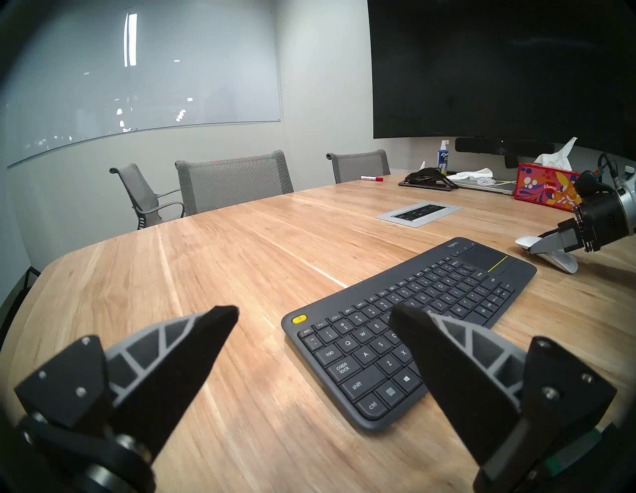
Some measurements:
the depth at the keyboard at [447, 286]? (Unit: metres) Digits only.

0.28

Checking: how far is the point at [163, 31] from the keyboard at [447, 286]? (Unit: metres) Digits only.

2.95

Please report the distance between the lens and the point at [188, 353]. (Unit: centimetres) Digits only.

8

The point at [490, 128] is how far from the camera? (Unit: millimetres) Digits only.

1018

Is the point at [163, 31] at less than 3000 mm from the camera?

Yes

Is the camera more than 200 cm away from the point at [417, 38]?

No

